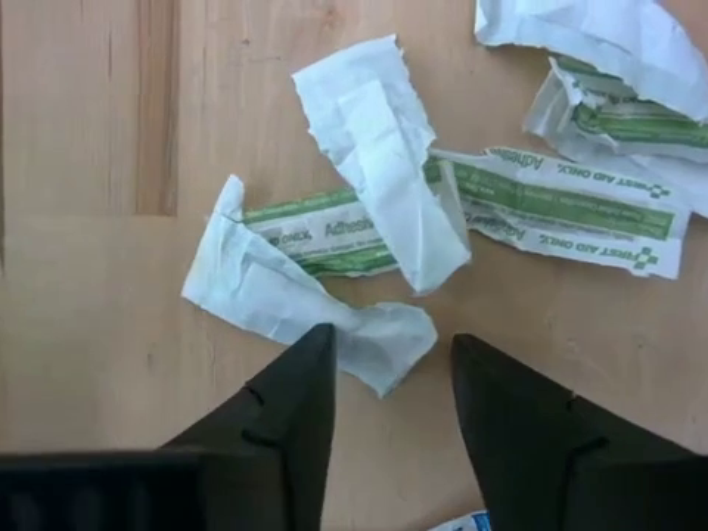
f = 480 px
The length of the green-striped packet at column 565, row 211 is about 4.7 centimetres.
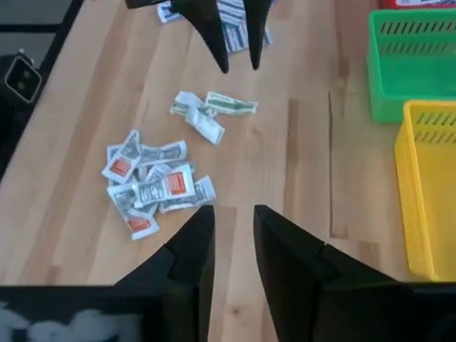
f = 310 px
The length of the small packet at column 123, row 162 is about 5.3 centimetres.
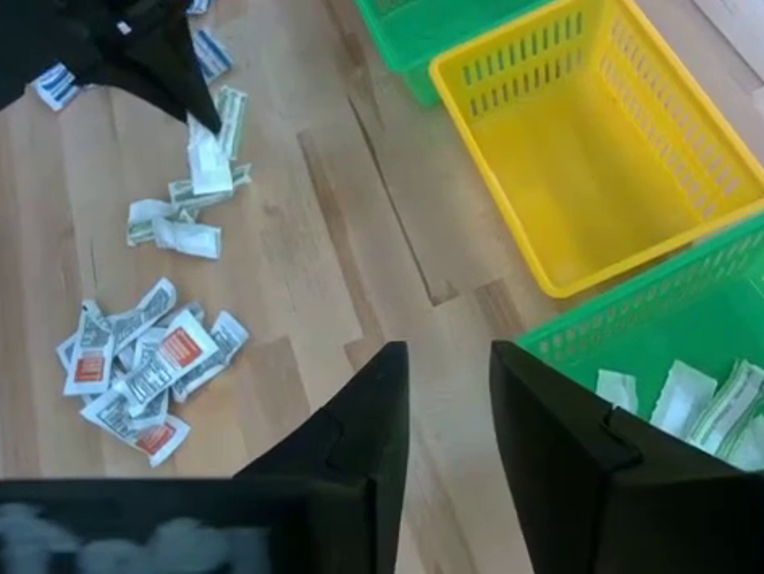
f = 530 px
The length of the thin white packet at column 88, row 379 is about 4.9 centimetres.
